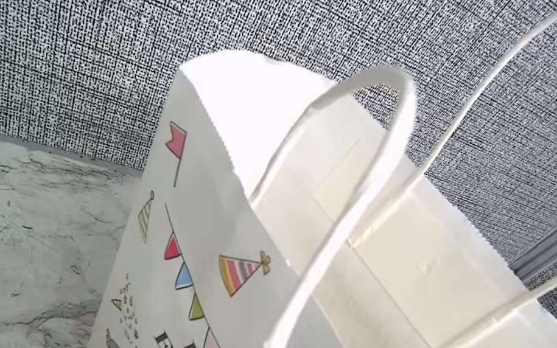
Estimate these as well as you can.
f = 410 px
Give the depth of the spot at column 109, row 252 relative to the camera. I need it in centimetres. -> approx. 39.6 centimetres
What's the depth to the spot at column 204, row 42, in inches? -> approx. 18.2 inches
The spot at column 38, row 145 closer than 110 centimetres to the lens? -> yes
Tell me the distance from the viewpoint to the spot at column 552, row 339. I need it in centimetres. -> approx. 21.3 centimetres
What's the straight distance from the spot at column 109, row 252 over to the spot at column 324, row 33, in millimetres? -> approx. 322 millimetres
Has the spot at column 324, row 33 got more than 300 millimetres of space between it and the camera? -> yes
